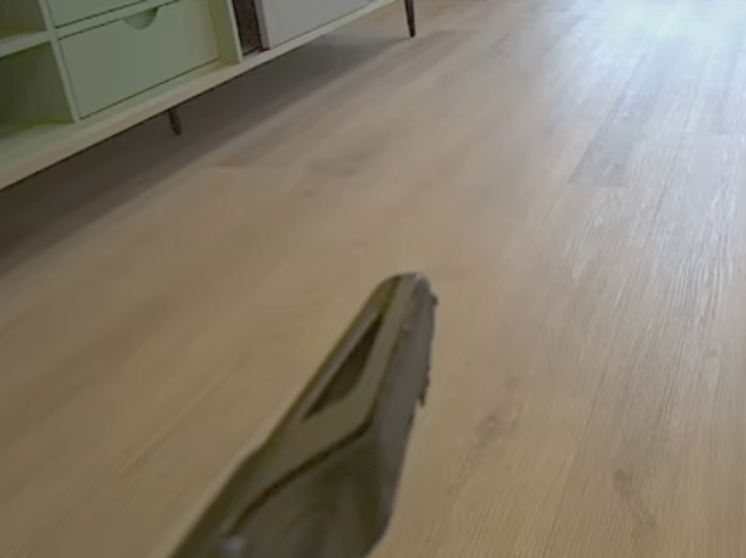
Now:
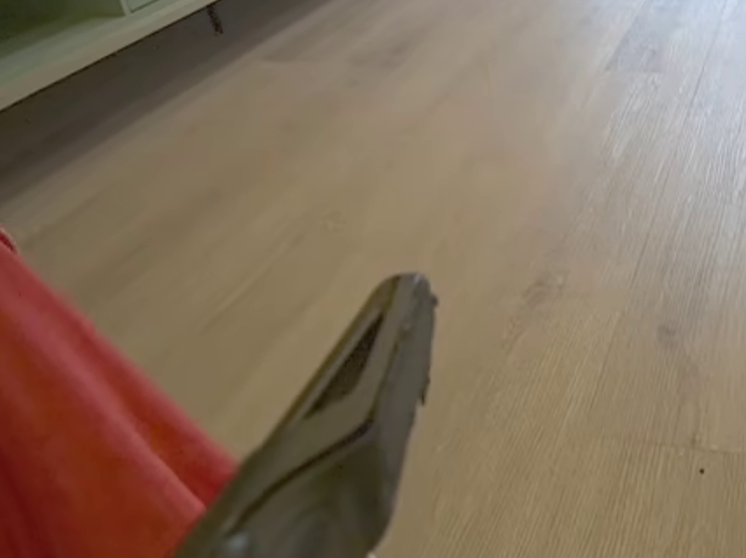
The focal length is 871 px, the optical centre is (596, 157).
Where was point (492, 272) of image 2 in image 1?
[442, 405]
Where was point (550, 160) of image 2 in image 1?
[508, 280]
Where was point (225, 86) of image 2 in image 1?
[175, 194]
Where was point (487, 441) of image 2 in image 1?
out of view
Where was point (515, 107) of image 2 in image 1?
[474, 222]
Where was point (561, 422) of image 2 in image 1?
out of view
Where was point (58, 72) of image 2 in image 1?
out of view
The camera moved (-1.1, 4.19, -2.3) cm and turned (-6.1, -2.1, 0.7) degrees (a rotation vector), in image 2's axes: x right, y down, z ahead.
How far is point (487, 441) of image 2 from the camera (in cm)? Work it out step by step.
Same point in image 1: out of view, so can't triangulate
Depth by eye ≈ 83.4 cm
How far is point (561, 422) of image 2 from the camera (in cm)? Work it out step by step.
Same point in image 1: out of view, so can't triangulate
Depth by eye ≈ 85.0 cm
